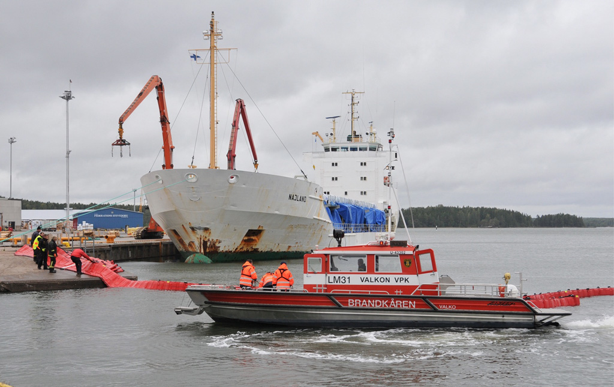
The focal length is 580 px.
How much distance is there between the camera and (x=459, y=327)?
45.4 ft

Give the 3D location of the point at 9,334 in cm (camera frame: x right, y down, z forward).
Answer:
(-690, 327, 1349)

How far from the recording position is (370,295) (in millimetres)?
13930

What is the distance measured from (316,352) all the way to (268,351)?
1.02 meters

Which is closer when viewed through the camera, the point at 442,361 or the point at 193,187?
the point at 442,361

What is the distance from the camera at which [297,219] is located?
34375 mm

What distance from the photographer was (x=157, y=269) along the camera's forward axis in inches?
1280

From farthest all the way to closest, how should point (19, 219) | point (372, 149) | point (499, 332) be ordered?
point (19, 219) > point (372, 149) > point (499, 332)

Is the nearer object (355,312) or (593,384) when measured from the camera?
(593,384)

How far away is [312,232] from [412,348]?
24.7 metres

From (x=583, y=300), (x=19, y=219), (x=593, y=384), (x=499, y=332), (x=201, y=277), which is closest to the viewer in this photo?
(x=593, y=384)

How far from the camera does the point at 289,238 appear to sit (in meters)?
35.0

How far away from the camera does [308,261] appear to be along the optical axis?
14516 mm

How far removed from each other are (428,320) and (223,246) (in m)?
19.4

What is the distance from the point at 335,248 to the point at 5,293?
40.2 feet

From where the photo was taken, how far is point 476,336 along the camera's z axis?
43.9 ft

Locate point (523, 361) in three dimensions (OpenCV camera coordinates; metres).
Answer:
(4.37, 3.39, 11.72)

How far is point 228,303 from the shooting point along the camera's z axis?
569 inches

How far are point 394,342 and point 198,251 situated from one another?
2055 centimetres

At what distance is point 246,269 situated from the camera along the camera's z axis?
14750mm

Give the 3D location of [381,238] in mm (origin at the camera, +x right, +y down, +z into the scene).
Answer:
(1916, 1164, 15039)

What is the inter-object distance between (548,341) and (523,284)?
14.7 meters

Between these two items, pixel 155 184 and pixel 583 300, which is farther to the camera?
pixel 155 184
